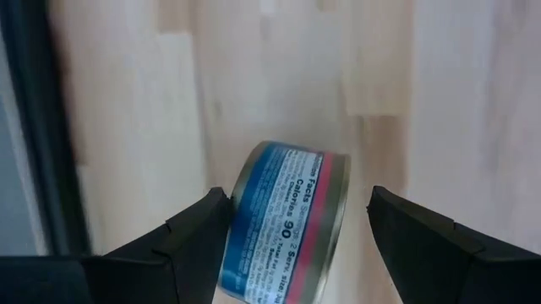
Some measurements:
<question>How far sideways must you move the gripper to be aligned with the blue-and-red-labelled tin near (290, 190)?</question>
<answer>left by 0.4 cm</answer>
<question>How far is the blue-and-red-labelled tin near (290, 190) from the tool's pointing line, up or down, in the wrist camera image?</question>
<answer>up by 0.9 cm</answer>
